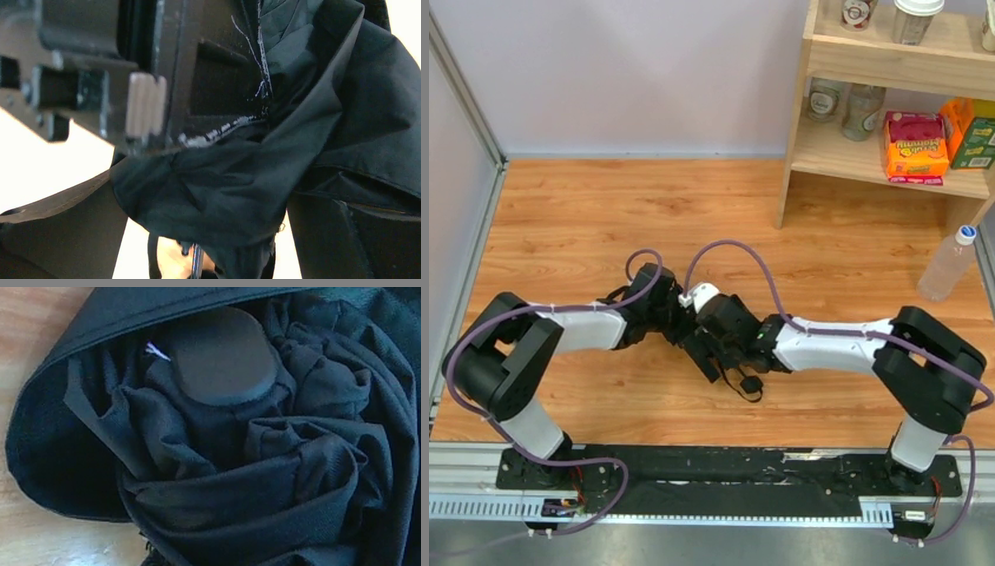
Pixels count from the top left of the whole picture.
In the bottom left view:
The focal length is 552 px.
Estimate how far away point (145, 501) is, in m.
0.087
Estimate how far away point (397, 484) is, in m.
0.096
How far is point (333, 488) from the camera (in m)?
0.087
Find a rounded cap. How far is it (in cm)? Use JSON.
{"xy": [223, 371], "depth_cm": 8.7}
